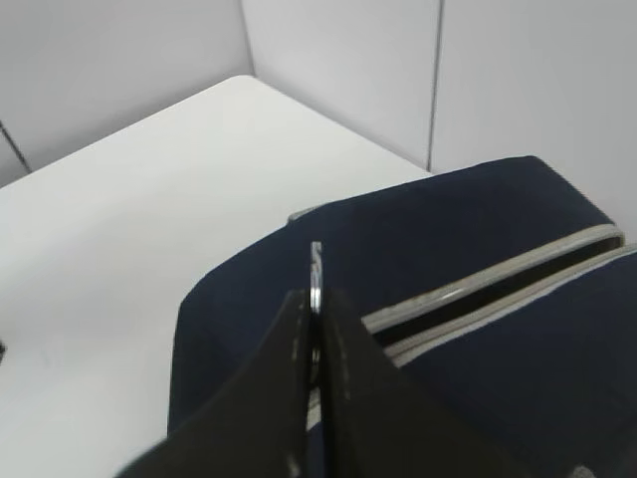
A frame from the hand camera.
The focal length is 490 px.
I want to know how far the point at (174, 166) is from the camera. ~0.693 meters
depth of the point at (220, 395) ~0.076 meters
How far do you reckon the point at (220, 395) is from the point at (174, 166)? ~0.654 meters
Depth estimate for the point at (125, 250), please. ~0.575 meters
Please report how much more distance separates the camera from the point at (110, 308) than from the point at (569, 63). ~0.116 meters
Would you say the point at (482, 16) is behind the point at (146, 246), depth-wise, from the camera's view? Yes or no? No
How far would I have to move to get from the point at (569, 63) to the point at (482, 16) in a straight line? ~0.091 meters
